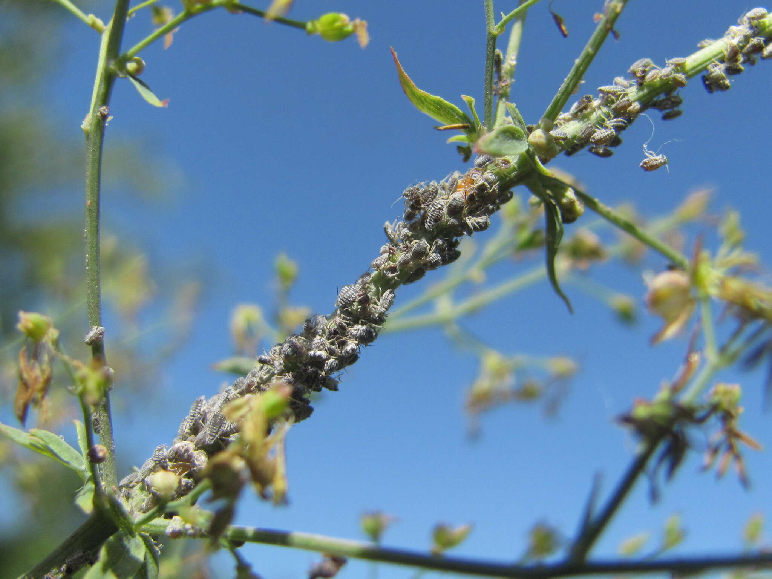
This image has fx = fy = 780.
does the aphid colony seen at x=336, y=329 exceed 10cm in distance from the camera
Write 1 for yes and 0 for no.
0
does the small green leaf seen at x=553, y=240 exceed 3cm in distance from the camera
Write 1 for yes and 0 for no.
1
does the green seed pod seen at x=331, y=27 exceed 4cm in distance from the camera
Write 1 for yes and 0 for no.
1
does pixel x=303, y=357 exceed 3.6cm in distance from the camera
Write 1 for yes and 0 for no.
1
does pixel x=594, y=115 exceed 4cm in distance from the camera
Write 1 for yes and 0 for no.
1
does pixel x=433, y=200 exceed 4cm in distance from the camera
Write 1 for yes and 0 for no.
1
